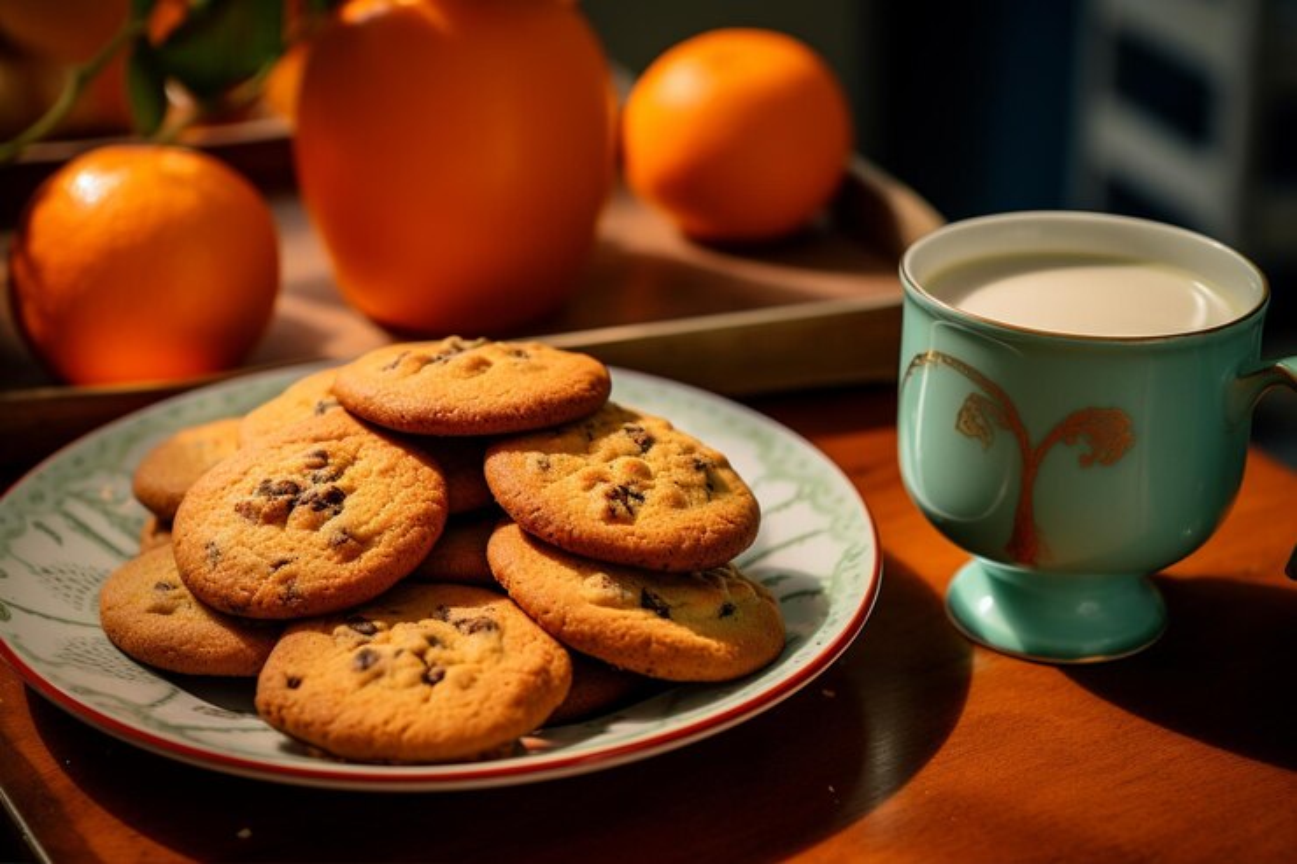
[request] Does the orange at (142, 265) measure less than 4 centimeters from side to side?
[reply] no
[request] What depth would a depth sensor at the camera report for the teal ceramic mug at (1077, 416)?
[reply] From the lens, the teal ceramic mug at (1077, 416) is about 48.8 centimeters away.
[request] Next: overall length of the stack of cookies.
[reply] In real life, the stack of cookies is about 14.0 centimeters long.
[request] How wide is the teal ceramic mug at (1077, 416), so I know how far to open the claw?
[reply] A gripper closing on the teal ceramic mug at (1077, 416) needs an opening of about 7.9 centimeters.
